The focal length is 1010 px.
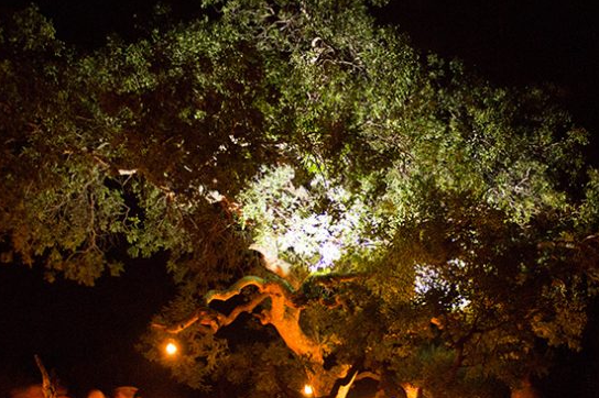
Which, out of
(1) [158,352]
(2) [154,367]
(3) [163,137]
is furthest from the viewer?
(2) [154,367]

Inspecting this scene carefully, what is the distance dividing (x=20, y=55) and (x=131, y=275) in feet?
53.9

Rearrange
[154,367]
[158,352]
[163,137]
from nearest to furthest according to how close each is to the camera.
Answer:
[163,137] < [158,352] < [154,367]

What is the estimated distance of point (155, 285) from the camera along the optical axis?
3059 centimetres

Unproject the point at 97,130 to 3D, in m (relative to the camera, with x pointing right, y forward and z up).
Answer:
(-3.01, 15.42, 1.02)

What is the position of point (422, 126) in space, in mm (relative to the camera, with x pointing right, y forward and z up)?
(1871, 15413, 1097)

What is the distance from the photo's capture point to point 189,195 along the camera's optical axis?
16.0m

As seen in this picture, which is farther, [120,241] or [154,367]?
[154,367]

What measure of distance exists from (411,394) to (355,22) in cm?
679

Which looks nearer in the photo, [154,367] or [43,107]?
[43,107]

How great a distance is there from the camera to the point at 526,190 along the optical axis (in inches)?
654

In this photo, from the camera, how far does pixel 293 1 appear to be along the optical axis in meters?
16.0

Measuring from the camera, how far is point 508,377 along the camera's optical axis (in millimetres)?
18412

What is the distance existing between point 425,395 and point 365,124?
15.6ft

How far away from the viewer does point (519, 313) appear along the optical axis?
12920mm

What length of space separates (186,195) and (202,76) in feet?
7.25

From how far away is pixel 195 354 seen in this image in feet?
60.9

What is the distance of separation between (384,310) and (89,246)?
18.9 ft

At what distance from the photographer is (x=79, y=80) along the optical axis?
1504 cm

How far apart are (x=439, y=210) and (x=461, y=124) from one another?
3.38m

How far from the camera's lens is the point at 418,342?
1776 cm

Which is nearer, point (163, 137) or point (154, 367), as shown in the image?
point (163, 137)

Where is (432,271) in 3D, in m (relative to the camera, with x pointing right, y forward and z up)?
(1.76, 13.28, -0.95)
